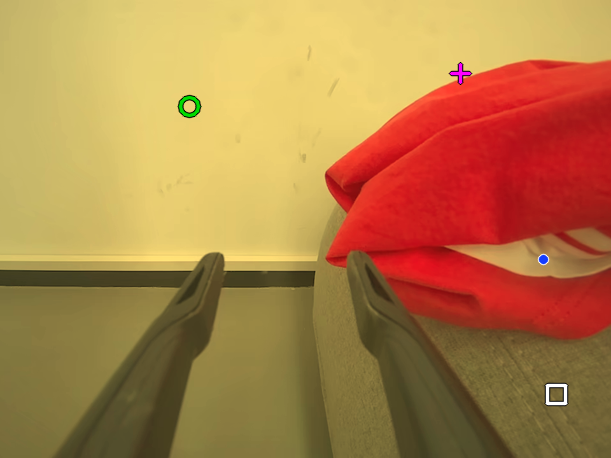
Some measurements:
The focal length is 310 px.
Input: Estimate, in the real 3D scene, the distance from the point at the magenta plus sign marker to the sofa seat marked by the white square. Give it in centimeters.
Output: 39.4 centimeters
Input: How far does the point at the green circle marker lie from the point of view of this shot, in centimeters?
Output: 39.4 centimeters
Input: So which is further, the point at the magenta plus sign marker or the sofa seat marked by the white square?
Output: the point at the magenta plus sign marker
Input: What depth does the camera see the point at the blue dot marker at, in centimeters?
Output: 11.7 centimeters
